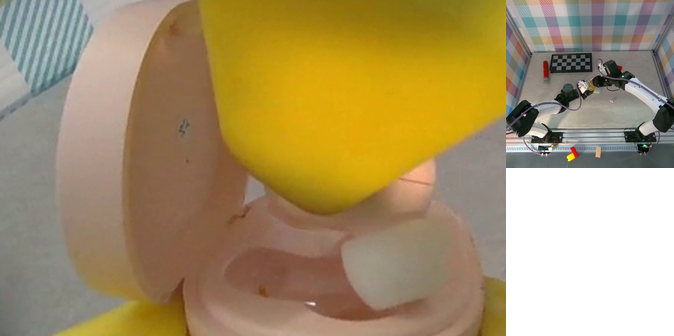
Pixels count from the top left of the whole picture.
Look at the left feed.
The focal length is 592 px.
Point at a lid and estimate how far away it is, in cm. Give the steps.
Pixel: (132, 164)
Opposite edges: (109, 17), (178, 291)
Apparent span = sqrt((178 - 109)^2 + (291 - 17)^2) = 283 px
Physical span ≈ 3.4 cm
Distance = focal length * physical span / apparent span = 592 * 3.4 / 283 = 7.1 cm
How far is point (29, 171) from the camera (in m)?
0.45
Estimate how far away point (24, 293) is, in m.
0.34
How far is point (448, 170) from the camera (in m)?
0.37
